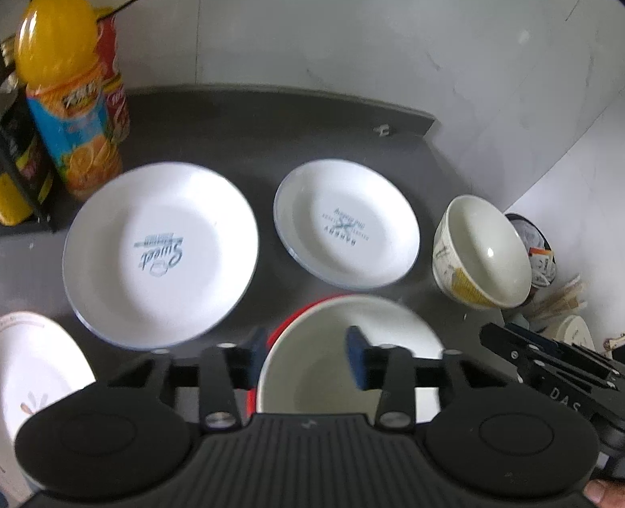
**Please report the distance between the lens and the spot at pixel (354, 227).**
37.2 cm

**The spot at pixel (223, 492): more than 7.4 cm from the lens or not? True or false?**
False

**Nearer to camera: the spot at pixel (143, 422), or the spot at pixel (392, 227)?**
The spot at pixel (143, 422)

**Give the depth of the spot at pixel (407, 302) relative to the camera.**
34.7 cm

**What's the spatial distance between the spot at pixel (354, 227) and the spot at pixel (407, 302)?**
11.4 cm

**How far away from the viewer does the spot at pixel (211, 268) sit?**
30.0 cm

